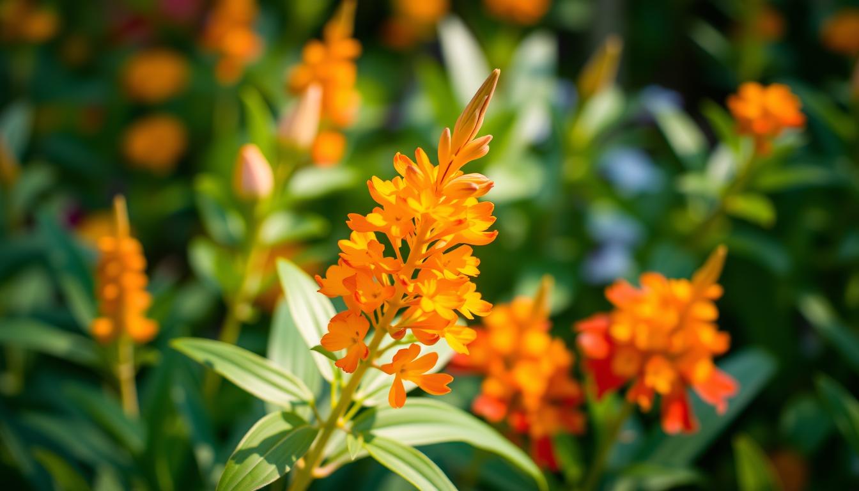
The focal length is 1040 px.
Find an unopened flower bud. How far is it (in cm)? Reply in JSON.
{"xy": [302, 119], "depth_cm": 52.2}
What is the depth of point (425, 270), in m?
0.365
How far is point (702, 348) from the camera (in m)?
0.450
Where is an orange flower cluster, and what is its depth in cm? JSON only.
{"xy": [417, 258], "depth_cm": 36.5}
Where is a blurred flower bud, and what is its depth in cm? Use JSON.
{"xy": [601, 68], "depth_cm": 61.3}
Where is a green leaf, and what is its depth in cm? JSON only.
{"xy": [246, 371], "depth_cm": 40.8}
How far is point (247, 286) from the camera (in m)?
0.556
